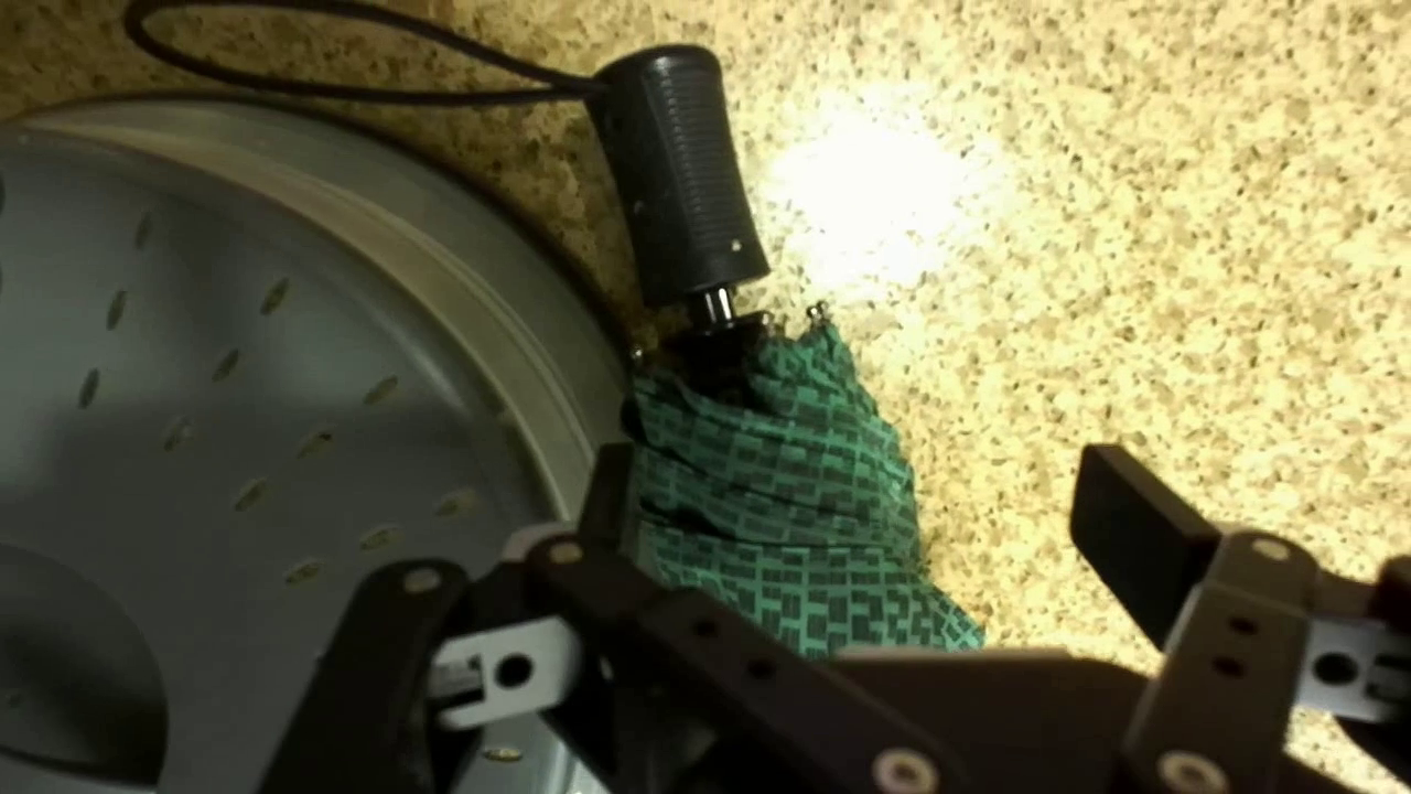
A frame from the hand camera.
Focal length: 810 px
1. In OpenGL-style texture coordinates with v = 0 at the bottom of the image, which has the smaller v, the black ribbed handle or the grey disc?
The grey disc
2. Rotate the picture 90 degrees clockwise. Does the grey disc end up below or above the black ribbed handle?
Above
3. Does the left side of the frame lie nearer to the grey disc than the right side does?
Yes
